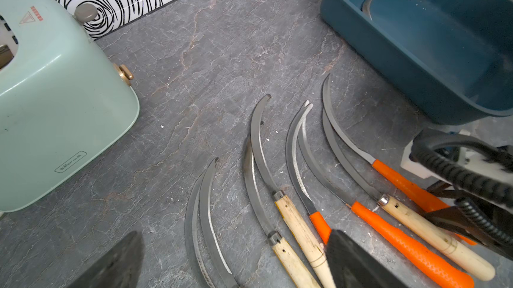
The side of the gripper that the mint-green toaster is on is the left.
The separation between the fingertips and the wood-handled sickle @ (306,240) measures 203 mm.
Counting only the direction the gripper points, the mint-green toaster is ahead of the jaw tips by 124 mm.
